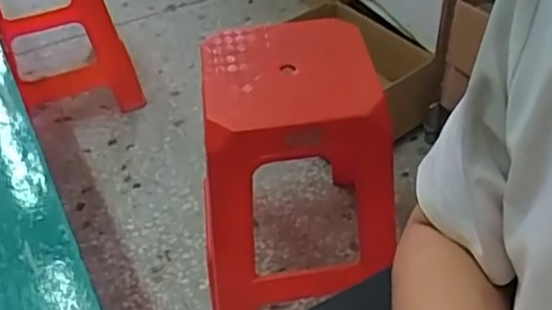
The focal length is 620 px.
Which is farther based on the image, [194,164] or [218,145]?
[194,164]

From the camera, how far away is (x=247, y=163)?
902mm

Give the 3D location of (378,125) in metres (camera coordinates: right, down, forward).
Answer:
(0.154, -0.045, 0.924)

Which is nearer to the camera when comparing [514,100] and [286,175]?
[514,100]

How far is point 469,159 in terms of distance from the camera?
318 mm

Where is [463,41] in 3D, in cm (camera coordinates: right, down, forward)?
(36.9, -22.4, 120.7)

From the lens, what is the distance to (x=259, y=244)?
4.343ft

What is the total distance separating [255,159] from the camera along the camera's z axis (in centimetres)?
90.2

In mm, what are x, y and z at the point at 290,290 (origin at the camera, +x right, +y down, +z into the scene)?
(25, 237, 1078)

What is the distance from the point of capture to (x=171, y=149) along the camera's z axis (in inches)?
61.73

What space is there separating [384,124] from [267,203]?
0.59 meters

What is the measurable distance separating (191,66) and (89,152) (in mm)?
401

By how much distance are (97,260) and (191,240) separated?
19.9 cm

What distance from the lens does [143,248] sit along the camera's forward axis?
53.11 inches

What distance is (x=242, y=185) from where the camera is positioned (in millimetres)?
935

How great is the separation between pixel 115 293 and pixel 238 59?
0.56 metres

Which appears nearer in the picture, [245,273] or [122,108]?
[245,273]

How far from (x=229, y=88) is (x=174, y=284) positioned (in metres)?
0.51

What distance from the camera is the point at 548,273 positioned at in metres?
0.28

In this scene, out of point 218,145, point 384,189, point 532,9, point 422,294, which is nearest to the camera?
point 532,9

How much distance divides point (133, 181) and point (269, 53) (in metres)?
0.62

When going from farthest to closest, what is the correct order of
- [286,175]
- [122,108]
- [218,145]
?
[122,108]
[286,175]
[218,145]

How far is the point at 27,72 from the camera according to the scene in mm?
2184
